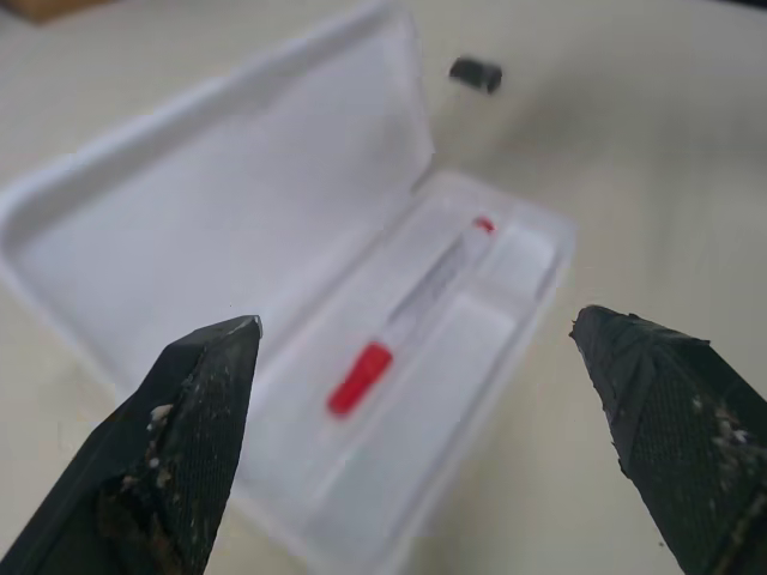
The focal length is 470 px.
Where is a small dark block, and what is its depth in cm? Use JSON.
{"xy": [475, 74], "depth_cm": 35.6}
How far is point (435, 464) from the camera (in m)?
0.17
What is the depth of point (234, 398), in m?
0.09
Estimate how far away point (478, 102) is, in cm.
34.0
